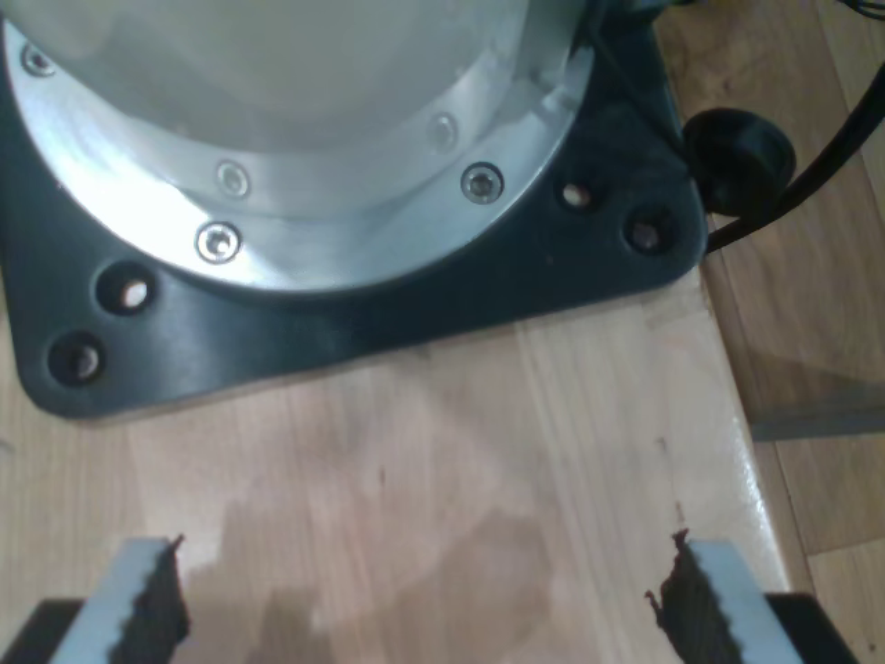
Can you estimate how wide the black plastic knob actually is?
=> My estimate is 2.2 centimeters.
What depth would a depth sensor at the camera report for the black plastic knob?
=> It's 17.8 centimeters away.
